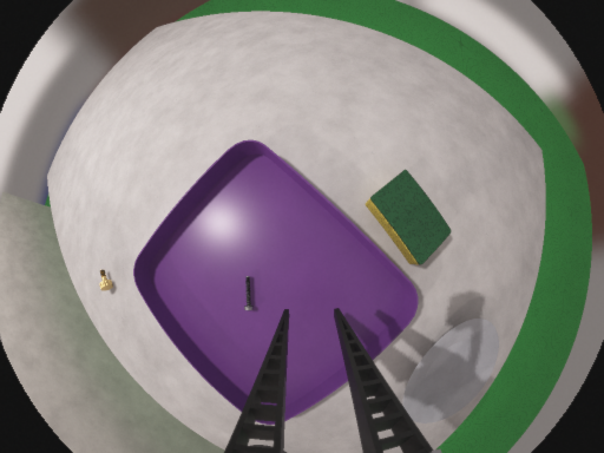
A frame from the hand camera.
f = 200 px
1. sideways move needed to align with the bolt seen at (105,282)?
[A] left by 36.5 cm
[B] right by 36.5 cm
[A]
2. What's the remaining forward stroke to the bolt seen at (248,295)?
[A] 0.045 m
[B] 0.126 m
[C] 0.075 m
[C]
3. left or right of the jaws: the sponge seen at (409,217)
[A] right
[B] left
[A]
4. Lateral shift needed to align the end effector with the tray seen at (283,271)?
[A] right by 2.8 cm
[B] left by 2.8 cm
[B]
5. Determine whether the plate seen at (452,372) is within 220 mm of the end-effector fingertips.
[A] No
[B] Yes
[A]
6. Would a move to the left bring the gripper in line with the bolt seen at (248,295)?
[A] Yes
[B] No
[A]
